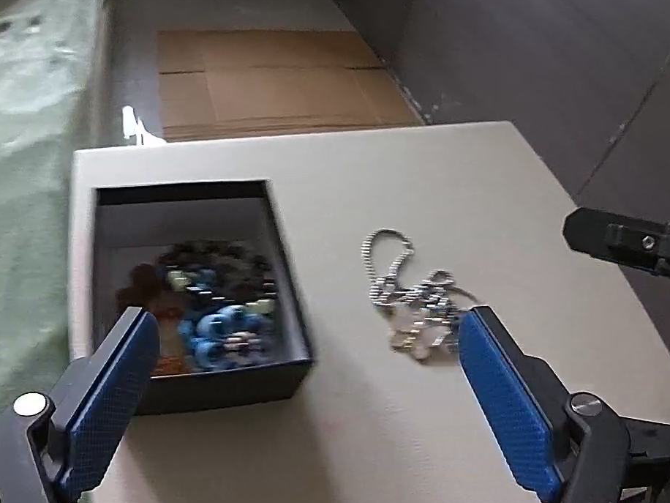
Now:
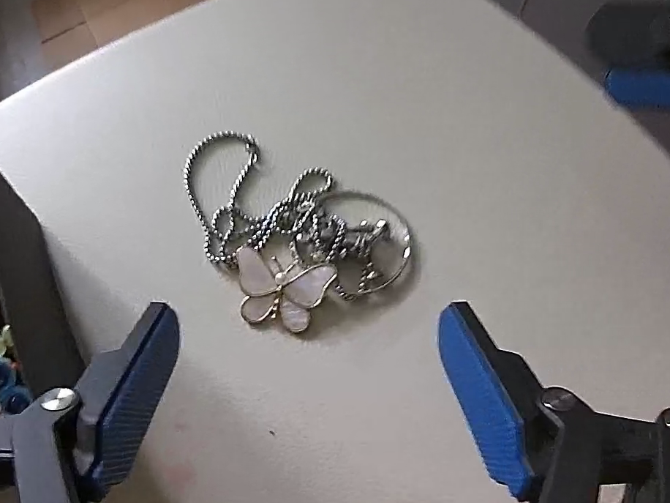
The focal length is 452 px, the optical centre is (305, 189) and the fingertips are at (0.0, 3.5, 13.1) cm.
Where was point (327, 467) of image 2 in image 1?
[422, 440]
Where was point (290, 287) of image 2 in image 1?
[422, 332]
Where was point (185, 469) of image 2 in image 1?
[334, 421]
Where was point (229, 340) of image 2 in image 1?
[377, 352]
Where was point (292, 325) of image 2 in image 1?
[417, 354]
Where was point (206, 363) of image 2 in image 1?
[360, 361]
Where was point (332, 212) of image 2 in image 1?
[449, 297]
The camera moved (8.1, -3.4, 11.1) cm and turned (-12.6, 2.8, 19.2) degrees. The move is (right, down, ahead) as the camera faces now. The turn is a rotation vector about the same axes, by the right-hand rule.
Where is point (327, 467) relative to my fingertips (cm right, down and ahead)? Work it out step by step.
Same point in image 1: (422, 440)
Lens distortion: large, but it has little effect on this depth
With the camera's turn undone = (422, 440) rotated by (12.6, -2.8, -19.2) degrees = (444, 279)
Shift in y = 279 - 467 = -188 px
Pixels from centre = 279 - 189 = 90 px
Depth = (focal length × move down - pixels from centre × move ahead) / shift = (452 × (-3.4) - 90 × 11.1) / (-188) = (-1536.8 - 999) / (-188) = -2535.8 / (-188) = 13.5 cm
Right of the camera ≈ 0.8 cm
Down from the camera ≈ 9.6 cm
Offset = (right, down, depth) - fingertips = (0.8, 9.6, 13.5) - (0.0, 3.5, 13.1) = (0.8, 6.1, 0.4) cm
Is that point where the fingertips would close? no
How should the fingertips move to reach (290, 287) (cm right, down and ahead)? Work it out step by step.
Same point in image 1: (422, 332)
Lens distortion: too large to triangulate
Estimated depth ≈ 17.2 cm
Right of the camera = (x - centre x) × depth / focal length = (290 - 305) × 17.2 / 452 = -0.6 cm
Down from the camera = (y - centre y) × depth / focal length = (287 - 189) × 17.2 / 452 = 3.7 cm
Offset = (right, down, depth) - fingertips = (-0.6, 3.7, 17.2) - (0.0, 3.5, 13.1) = (-0.6, 0.2, 4.1) cm
Is that point where the fingertips would close? no
